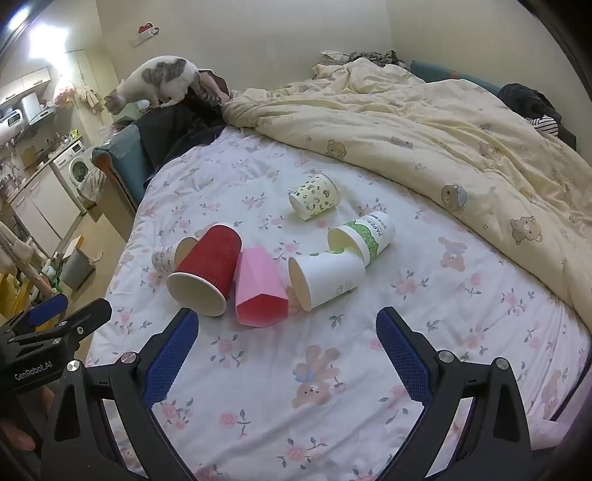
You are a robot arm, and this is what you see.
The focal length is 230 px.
Is it the spot at x=254, y=164 or the white cup at x=326, y=279 that's farther from the camera? -> The spot at x=254, y=164
Is it the cream bear-print duvet at x=444, y=129 or the cat at x=159, y=79 that's farther from the camera? -> The cat
Is it the green-banded cup at x=365, y=236 or the spot at x=418, y=366 that's farther from the camera? -> The green-banded cup at x=365, y=236
Is it the red ribbed cup at x=207, y=269 or the cartoon-print cup at x=166, y=255 that's farther from the camera? -> The cartoon-print cup
Is it the pink cup at x=258, y=286 or the bear-print cup at x=315, y=197 that's farther from the camera? -> The bear-print cup
Is it the spot at x=347, y=227 or the spot at x=110, y=154 that's farther from the camera? -> The spot at x=110, y=154
Out of the spot at x=283, y=342 and the spot at x=157, y=270, which is closer in? -> The spot at x=283, y=342
Depth to the spot at x=346, y=318, please. (in cm) -> 26.9cm
